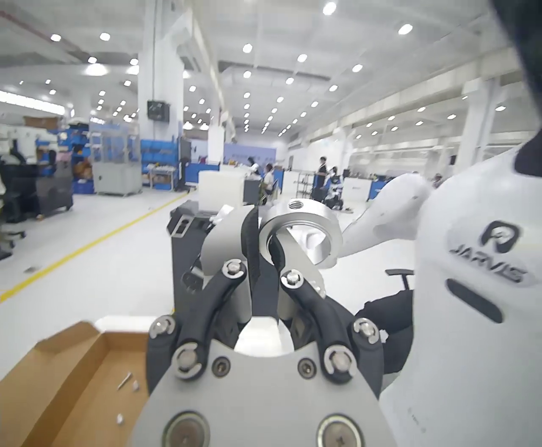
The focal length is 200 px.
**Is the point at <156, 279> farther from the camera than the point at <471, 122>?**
no

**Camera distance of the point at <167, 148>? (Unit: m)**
about 6.14 m

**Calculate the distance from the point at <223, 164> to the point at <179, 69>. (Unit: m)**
about 2.91 m

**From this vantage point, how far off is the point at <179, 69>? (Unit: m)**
about 5.56 m

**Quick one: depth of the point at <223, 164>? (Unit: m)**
about 6.71 m

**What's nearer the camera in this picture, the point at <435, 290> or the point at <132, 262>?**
the point at <435, 290>

